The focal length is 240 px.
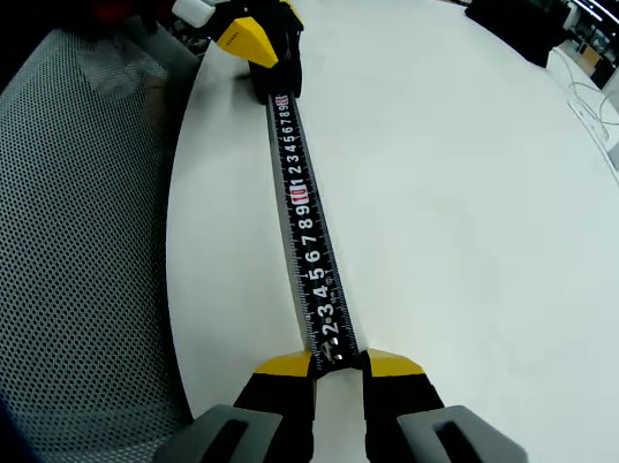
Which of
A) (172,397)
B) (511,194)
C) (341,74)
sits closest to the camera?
(172,397)

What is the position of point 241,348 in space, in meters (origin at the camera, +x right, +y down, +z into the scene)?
(-0.042, 0.069, 0.130)

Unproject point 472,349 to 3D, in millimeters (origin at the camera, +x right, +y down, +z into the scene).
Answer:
(99, 73, 113)

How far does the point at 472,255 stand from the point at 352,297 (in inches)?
3.35

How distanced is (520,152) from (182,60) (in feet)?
1.36

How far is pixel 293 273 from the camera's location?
5.43 inches

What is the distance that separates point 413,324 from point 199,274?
0.449 ft

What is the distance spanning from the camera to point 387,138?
6.82 inches

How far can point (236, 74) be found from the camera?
23.0cm

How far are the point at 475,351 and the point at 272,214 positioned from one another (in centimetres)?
15.9

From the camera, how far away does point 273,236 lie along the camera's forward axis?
0.503 feet

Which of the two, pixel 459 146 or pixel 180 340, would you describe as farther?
pixel 459 146

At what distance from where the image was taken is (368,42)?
0.780 feet

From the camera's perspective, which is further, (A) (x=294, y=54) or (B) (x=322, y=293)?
(A) (x=294, y=54)

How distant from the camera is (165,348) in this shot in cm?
13.7

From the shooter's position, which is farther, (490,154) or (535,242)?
(490,154)

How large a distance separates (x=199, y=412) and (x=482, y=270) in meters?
0.21

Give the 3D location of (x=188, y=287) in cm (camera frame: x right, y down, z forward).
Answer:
(-8.2, 3.7, 14.7)

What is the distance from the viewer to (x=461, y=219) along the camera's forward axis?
14.4 centimetres

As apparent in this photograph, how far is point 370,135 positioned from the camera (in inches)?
6.92

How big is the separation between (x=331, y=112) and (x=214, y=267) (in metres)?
0.15

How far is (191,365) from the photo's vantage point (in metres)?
0.13

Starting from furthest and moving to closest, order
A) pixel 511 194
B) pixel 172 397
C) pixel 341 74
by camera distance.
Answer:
1. pixel 341 74
2. pixel 511 194
3. pixel 172 397
